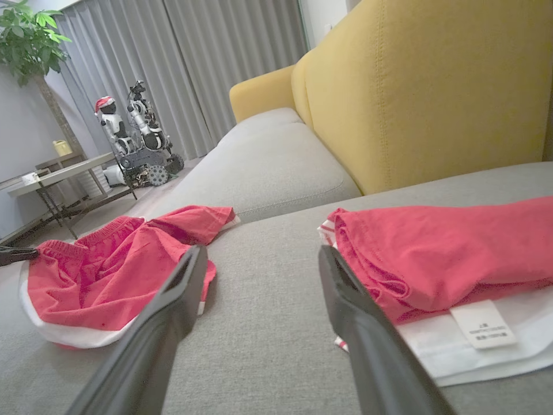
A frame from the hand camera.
- How far back from the lens is the spot at pixel x=227, y=100? Use a full sentence.
- The camera is separated from the spot at pixel x=227, y=100 by 360 cm.
- What's the range from the camera to the spot at pixel x=59, y=108? Use a full sentence.
- Measured from the camera, the spot at pixel x=59, y=108 is 299 cm away.
- In this picture, how far from the camera is the spot at pixel x=204, y=29? Use a full sentence.
- The z-distance from the camera to the spot at pixel x=204, y=29 is 332 cm.
- If you measured straight from the spot at pixel x=59, y=108 to the spot at pixel x=494, y=16 with a ruler, what would you get? Use a full sentence.
- From the spot at pixel x=59, y=108 to the spot at pixel x=494, y=16 it is 378 cm.
- Which is closer: the spot at pixel x=257, y=353, the spot at pixel x=75, y=199? Use a full sentence.
- Of the two, the spot at pixel x=257, y=353 and the spot at pixel x=75, y=199, the one nearest the camera is the spot at pixel x=257, y=353.
- I need to know which of the spot at pixel x=494, y=16 and the spot at pixel x=183, y=52 is farther from the camera. Use a full sentence.
- Of the pair the spot at pixel x=494, y=16 and the spot at pixel x=183, y=52, the one farther out is the spot at pixel x=183, y=52.
- The spot at pixel x=75, y=199 and the spot at pixel x=227, y=100: distance? Use a full sentence.
- The spot at pixel x=227, y=100 lies at a distance from the spot at pixel x=75, y=199 of about 208 cm.
